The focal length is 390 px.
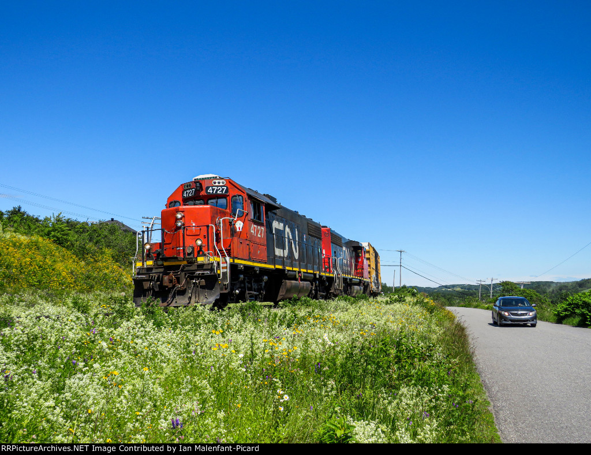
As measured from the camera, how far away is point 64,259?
26641 millimetres

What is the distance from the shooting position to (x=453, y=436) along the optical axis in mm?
3887

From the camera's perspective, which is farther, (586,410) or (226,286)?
(226,286)

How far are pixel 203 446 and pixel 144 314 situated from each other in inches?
251

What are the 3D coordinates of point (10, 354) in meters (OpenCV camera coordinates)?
(-2.81, 1.25, 3.89)

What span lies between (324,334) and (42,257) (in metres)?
22.8

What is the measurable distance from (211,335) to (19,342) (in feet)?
8.68

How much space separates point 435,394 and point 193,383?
2.81 meters

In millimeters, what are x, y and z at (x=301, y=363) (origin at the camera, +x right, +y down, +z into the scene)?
(86, 1928, 5602)

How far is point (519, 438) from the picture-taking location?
4305mm

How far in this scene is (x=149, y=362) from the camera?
4.77 m

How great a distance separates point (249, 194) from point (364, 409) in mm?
10797

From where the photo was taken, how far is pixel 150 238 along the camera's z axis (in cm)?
1356

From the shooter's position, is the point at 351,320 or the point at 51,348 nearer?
the point at 51,348

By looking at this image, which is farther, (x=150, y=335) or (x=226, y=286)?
(x=226, y=286)

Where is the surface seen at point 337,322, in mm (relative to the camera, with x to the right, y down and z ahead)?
(998, 2265, 9422)

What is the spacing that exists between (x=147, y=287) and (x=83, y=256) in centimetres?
2208

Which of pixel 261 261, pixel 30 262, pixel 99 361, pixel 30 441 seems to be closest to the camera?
pixel 30 441

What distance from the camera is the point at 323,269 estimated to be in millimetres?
23219

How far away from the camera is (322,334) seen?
6828 mm

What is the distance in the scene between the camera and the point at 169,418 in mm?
3088

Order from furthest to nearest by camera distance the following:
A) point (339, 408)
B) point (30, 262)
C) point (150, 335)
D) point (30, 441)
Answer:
point (30, 262) → point (150, 335) → point (339, 408) → point (30, 441)

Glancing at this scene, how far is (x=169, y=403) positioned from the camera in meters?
3.55
